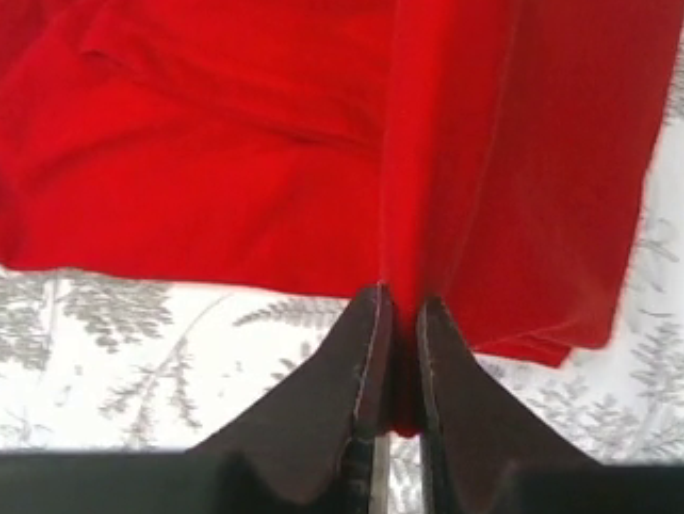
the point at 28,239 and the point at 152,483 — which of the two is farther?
the point at 28,239

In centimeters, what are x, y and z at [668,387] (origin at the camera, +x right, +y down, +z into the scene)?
(11.9, 4.8, 30.0)

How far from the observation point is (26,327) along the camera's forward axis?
318 mm

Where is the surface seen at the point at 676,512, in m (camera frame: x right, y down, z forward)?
(0.013, 0.010, 0.032)

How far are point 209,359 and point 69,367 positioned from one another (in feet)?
0.17

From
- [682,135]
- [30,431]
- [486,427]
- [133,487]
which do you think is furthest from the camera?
[30,431]

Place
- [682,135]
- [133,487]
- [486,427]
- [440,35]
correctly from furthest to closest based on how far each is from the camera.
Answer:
[682,135]
[440,35]
[486,427]
[133,487]

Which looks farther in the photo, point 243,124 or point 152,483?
point 243,124

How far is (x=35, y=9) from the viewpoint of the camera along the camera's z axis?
303 mm

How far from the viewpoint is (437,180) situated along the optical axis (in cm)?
15.6

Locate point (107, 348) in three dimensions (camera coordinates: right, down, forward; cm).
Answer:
(-8.5, 3.3, 31.6)

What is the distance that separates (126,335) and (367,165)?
0.356 ft

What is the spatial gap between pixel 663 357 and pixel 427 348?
0.21 metres

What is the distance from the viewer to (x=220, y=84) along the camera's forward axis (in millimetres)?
299

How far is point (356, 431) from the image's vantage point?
0.307ft

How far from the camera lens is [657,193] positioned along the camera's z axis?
29.4 centimetres

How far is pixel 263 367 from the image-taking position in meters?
0.31

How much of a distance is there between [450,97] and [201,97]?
162 millimetres

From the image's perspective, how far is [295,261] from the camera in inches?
11.94

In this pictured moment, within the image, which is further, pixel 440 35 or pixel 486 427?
pixel 440 35

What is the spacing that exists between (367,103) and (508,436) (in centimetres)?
22.3

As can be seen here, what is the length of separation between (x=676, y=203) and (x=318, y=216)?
12.9 cm

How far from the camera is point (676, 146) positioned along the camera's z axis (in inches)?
11.48
